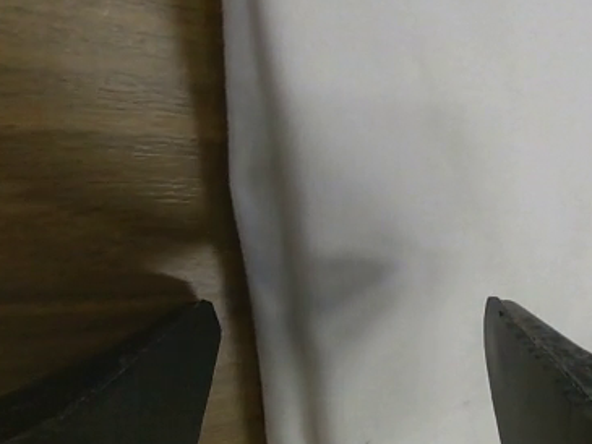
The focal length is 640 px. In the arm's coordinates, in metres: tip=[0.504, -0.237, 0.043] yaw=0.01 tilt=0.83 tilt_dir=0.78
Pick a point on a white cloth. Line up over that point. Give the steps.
White cloth: at (536, 72)
Spot straight below the gripper: (331, 301)
Gap right in the picture ≈ 0.063 m
Gap up in the picture ≈ 0.051 m
Picture right, in the arm's axes = (cos(yaw), sin(yaw)) = (cos(0.01), sin(0.01)) = (1.000, 0.010)
Picture up, in the arm's axes = (-sin(yaw), cos(yaw)) = (-0.010, 1.000)
Move = gap right · picture right + gap up · picture up = 0.063 · (1.000, 0.010) + 0.051 · (-0.010, 1.000) = (0.062, 0.052) m
Goal = tip + move = (0.504, -0.237) + (0.062, 0.052) = (0.566, -0.185) m
Length of the move = √(0.062² + 0.052²) = 0.081 m
Lined up before moving (within 0.02 m)? 0.081 ≥ 0.02, so no
